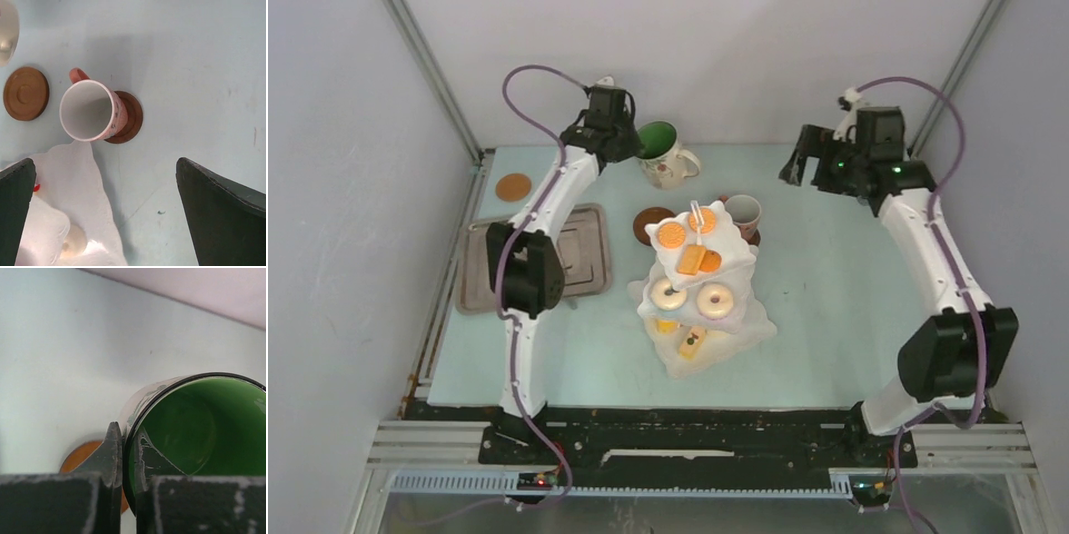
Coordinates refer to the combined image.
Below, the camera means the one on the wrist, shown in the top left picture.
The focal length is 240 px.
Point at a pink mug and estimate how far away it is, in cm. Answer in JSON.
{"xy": [88, 110], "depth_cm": 37.2}
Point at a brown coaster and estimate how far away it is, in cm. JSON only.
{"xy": [131, 119], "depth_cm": 39.6}
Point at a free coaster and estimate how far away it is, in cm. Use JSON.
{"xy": [27, 93], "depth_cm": 48.4}
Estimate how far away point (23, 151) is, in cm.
49.0
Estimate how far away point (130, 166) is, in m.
0.403
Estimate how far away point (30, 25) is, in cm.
49.1
